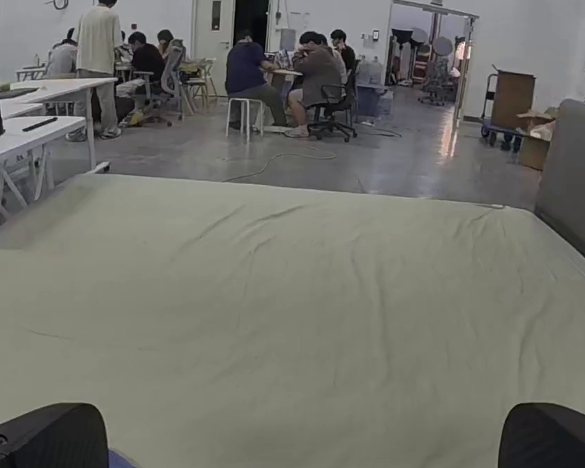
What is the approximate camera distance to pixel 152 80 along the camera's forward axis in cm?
448.3

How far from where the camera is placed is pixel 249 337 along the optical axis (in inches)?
30.42

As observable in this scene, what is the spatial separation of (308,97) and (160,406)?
416.1 centimetres

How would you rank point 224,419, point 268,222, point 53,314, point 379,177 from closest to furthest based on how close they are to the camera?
1. point 224,419
2. point 53,314
3. point 268,222
4. point 379,177

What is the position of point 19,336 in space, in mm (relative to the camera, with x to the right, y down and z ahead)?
(-562, 215, 679)

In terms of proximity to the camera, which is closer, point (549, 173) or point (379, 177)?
point (549, 173)

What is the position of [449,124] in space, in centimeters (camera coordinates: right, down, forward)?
(275.3, -191.0, 644.6)

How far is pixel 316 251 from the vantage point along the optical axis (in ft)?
3.613

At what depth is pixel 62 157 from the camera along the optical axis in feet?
11.043

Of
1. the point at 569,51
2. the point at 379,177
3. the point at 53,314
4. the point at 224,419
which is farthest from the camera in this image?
the point at 569,51

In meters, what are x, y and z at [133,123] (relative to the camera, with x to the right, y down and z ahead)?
(-2.000, -1.369, 4.609)

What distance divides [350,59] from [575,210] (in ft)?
14.677

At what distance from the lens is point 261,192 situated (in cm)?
147.2

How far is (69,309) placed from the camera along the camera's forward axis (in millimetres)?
782

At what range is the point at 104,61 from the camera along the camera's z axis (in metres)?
3.419

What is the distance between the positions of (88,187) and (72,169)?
1.988 m

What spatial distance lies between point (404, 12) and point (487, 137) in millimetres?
3100

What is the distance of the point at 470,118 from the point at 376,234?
7.146 metres

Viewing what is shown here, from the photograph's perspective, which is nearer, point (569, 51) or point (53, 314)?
point (53, 314)

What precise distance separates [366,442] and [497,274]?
0.707 metres

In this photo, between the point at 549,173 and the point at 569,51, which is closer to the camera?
the point at 549,173

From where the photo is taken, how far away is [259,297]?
893mm

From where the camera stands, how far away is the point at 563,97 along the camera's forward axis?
6.827 m
